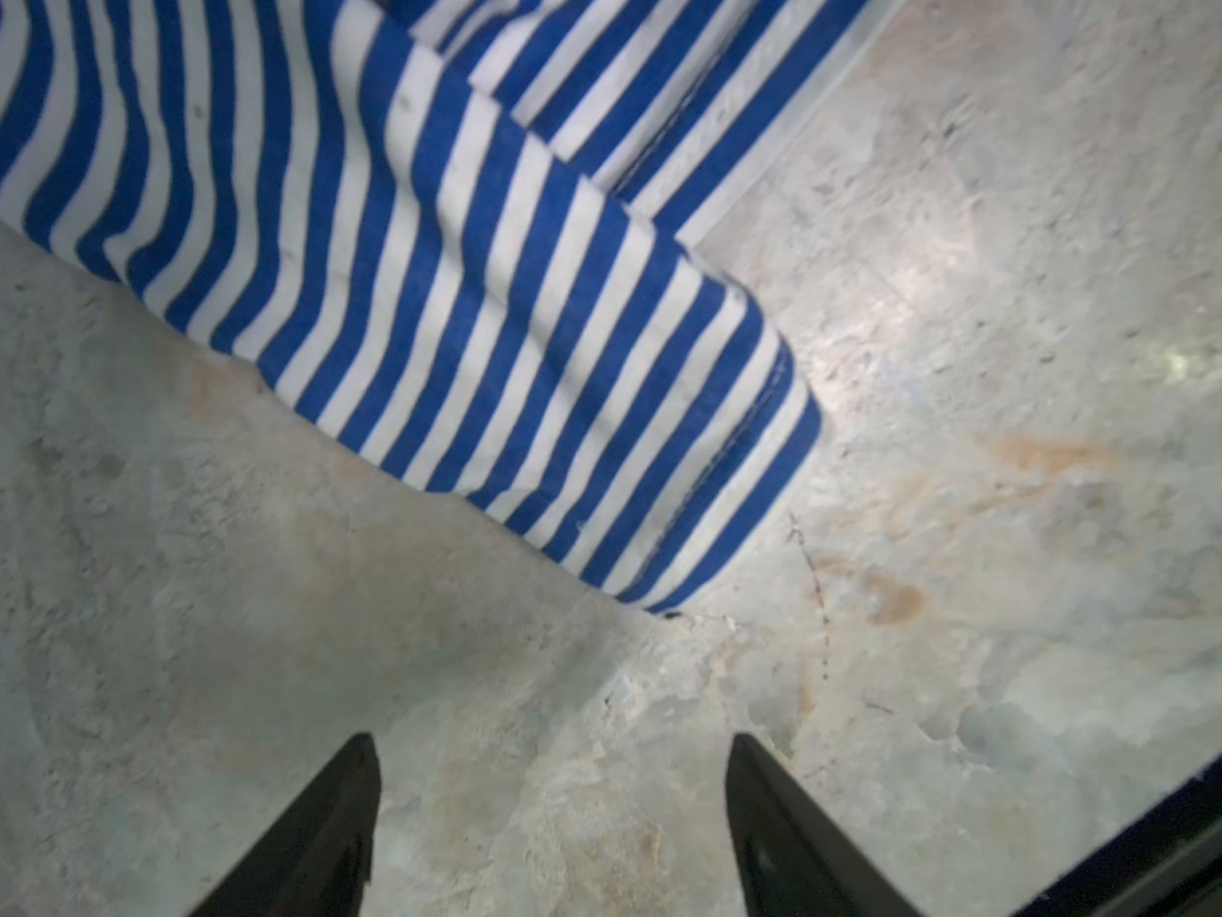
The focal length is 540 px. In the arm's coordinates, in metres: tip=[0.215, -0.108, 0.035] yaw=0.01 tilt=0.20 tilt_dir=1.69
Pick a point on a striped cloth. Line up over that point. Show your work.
Striped cloth: pixel (396, 190)
Going straight down, the gripper lands at: (551, 645)
Error right in the image ≈ -0.026 m
Error up in the image ≈ 0.090 m
Image right, in the arm's axes = (cos(yaw), sin(yaw)) = (cos(0.01), sin(0.01)) = (1.000, 0.010)
Image up, in the arm's axes = (-sin(yaw), cos(yaw)) = (-0.010, 1.000)
Move = error right * image right + error up * image up = -0.026 * (1.000, 0.010) + 0.090 * (-0.010, 1.000) = (-0.027, 0.090) m
Target = tip + move = (0.215, -0.108) + (-0.027, 0.090) = (0.188, -0.018) m
Length of the move = sqrt((-0.027)^2 + 0.090^2) = 0.094 m
Already lined up (within 0.02 m)? 0.094 >= 0.02, so no
